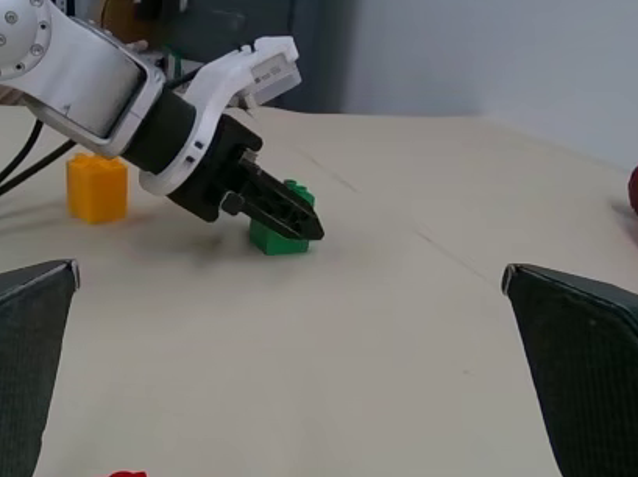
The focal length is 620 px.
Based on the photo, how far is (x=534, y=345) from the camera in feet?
0.318

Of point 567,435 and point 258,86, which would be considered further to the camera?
point 258,86

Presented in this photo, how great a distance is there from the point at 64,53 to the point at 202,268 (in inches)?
5.60

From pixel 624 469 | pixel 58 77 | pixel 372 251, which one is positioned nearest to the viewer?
pixel 624 469

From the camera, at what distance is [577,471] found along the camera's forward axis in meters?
0.084

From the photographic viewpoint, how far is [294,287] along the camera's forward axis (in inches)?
14.22

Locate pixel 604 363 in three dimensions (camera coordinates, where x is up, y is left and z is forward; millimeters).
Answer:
(-15, -34, 78)

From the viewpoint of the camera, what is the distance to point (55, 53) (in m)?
0.293

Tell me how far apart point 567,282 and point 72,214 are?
0.378 m

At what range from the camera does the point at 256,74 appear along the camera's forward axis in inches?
14.17

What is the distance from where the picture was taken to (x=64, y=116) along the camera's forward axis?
30.3cm

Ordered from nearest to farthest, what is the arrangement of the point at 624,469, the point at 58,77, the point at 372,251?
the point at 624,469 < the point at 58,77 < the point at 372,251

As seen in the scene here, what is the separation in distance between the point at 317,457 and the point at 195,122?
0.630ft

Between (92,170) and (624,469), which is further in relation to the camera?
(92,170)

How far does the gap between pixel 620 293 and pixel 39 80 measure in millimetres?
286

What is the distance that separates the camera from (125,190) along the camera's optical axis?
0.407m

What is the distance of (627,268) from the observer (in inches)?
18.04

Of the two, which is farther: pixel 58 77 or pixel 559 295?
pixel 58 77

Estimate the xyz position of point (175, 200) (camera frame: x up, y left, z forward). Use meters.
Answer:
(0.023, 0.085, 0.356)

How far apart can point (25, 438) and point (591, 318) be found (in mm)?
74

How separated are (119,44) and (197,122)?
5.7 centimetres

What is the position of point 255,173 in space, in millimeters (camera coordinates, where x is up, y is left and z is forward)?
(38, 38, 360)

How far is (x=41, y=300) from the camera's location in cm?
8.4
